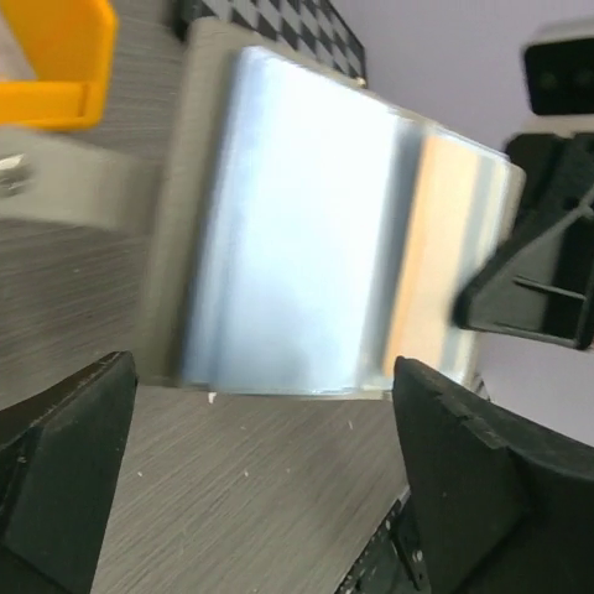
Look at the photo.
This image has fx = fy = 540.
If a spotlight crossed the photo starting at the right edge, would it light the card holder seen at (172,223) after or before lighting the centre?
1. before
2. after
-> 2
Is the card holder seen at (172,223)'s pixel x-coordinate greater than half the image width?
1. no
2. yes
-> 1
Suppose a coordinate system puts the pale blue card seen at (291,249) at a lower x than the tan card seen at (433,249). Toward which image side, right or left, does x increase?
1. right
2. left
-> 1
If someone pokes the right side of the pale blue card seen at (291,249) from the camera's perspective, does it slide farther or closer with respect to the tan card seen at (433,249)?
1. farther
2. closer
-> 1
